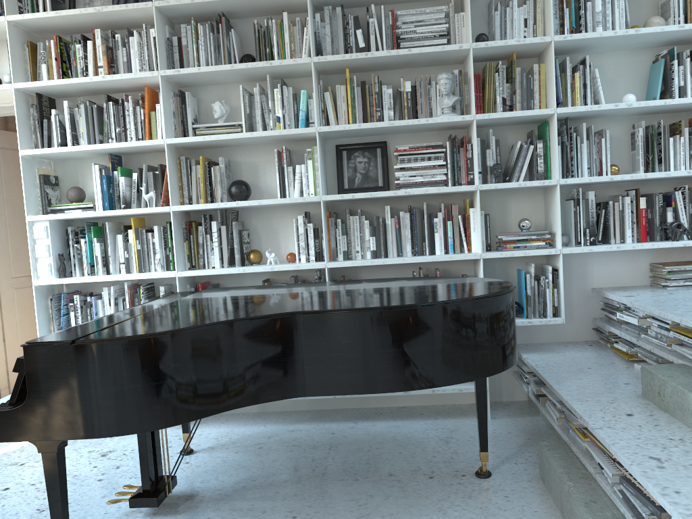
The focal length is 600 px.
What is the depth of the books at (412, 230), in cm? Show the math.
Edge pixels: (411, 206), (415, 255)
Real size ≈ 28.3 cm
Apparent size = √((415 − 411)² + (255 − 206)²) = 49 px
Distance = focal length × real size ÷ apparent size = 600 × 28.3 ÷ 49 = 346.5 cm
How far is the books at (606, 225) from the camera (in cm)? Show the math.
Edge pixels: (607, 201), (606, 244)
Real size ≈ 24.0 cm
Apparent size = √((607 − 606)² + (244 − 201)²) = 43 px
Distance = focal length × real size ÷ apparent size = 600 × 24.0 ÷ 43 = 334.9 cm
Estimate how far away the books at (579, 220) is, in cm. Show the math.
Edge pixels: (576, 188), (579, 245)
Real size ≈ 32.0 cm
Apparent size = √((579 − 576)² + (245 − 188)²) = 57 px
Distance = focal length × real size ÷ apparent size = 600 × 32.0 ÷ 57 = 336.8 cm
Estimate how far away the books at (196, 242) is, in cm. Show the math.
Edge pixels: (194, 221), (199, 269)
Real size ≈ 28.1 cm
Apparent size = √((199 − 194)² + (269 − 221)²) = 48 px
Distance = focal length × real size ÷ apparent size = 600 × 28.1 ÷ 48 = 351.2 cm
